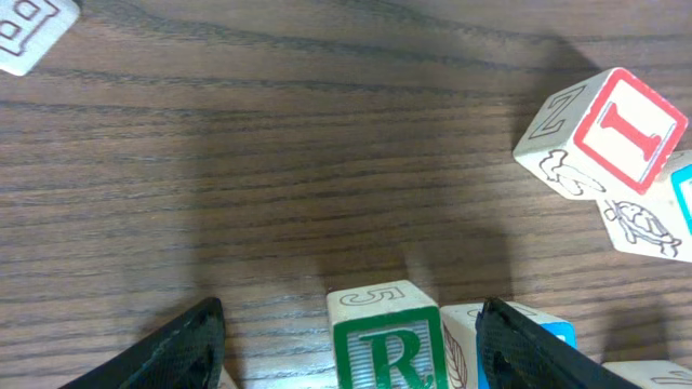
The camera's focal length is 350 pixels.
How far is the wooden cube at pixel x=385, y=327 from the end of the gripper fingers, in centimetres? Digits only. 1.1
